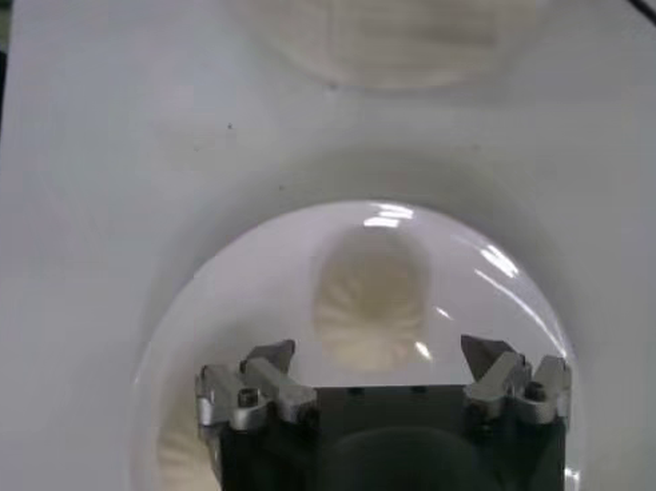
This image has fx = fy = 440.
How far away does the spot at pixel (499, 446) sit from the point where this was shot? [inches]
5.3
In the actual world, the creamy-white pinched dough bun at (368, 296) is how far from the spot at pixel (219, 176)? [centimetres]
14.6
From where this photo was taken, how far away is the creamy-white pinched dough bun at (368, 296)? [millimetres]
293
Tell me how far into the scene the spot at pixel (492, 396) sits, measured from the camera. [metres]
0.150
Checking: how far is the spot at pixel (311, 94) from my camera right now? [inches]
13.6
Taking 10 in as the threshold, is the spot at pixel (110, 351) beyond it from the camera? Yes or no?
Yes.
